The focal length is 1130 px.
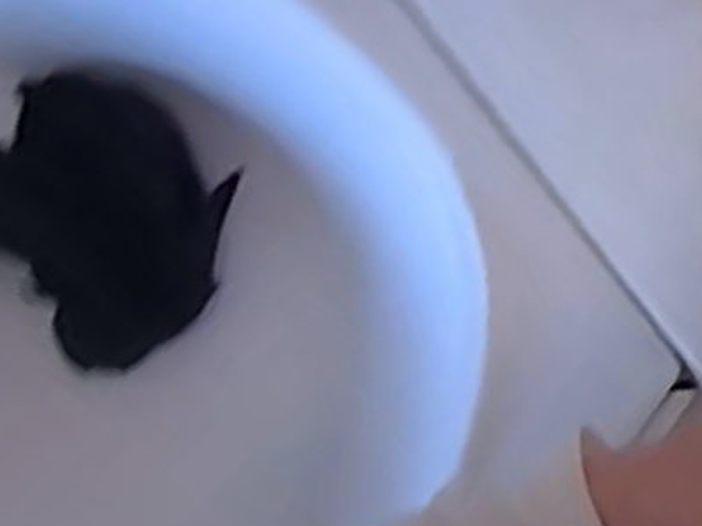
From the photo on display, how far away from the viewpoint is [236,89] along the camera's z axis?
142.2 centimetres

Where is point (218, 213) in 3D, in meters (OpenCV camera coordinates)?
(-0.166, -0.064, 1.478)

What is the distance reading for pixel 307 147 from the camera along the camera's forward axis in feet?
4.768

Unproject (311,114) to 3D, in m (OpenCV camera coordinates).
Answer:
(-0.049, -0.188, 1.435)

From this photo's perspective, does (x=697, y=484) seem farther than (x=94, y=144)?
No

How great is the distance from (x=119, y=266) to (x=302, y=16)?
39.5cm

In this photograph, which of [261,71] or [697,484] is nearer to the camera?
[697,484]

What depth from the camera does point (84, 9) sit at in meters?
1.381

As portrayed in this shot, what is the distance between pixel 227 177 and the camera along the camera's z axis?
1.444m

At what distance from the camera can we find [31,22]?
1391 millimetres

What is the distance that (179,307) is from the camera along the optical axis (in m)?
1.430

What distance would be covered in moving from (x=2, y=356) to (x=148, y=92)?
382 mm

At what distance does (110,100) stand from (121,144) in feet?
0.190

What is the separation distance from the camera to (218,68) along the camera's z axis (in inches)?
55.43

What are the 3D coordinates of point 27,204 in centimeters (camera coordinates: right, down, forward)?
(-40.8, -7.6, 150.6)

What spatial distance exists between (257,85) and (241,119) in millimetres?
49

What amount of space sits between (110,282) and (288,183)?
10.04 inches

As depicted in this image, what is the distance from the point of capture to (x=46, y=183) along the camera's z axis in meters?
1.507

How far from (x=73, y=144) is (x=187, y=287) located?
246 mm

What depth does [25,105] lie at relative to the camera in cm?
149.5
